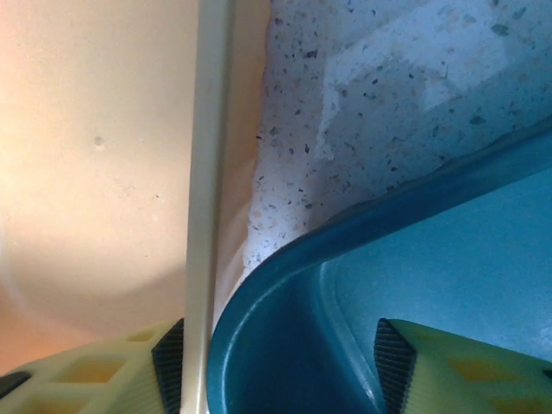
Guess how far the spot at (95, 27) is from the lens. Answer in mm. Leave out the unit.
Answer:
128
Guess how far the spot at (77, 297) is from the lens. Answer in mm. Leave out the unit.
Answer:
170
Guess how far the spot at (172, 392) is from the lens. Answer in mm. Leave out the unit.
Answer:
80
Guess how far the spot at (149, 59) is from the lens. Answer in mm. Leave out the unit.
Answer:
128
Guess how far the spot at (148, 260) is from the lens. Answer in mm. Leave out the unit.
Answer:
155
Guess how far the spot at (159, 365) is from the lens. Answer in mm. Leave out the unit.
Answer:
72
